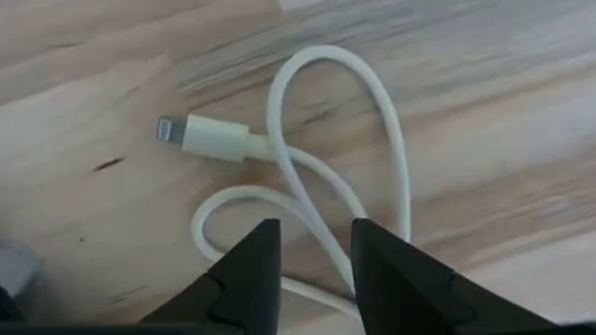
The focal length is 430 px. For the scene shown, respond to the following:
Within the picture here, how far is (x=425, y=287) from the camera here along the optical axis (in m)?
0.070

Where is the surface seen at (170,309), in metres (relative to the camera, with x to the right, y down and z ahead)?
(-0.019, 0.021, 0.062)

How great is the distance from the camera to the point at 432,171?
0.121 metres

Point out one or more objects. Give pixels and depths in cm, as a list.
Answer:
- flat plug (201, 134): 10.6 cm
- little (315, 294): 12.6 cm

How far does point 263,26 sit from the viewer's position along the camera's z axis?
0.336ft

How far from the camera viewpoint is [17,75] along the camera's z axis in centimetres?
9.8

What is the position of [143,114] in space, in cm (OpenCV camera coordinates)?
(-3.9, -1.3, 10.5)

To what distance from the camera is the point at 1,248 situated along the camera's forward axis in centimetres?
11.0

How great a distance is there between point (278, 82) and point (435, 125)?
0.145 feet

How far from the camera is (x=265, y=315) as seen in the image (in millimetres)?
76

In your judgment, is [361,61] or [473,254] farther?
[473,254]

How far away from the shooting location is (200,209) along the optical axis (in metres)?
0.114

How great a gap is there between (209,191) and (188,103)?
0.024 meters

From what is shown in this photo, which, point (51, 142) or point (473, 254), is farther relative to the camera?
point (473, 254)

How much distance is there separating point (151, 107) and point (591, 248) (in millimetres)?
139

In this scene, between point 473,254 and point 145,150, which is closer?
point 145,150

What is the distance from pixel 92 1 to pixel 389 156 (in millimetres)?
83

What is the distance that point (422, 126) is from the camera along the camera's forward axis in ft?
0.381
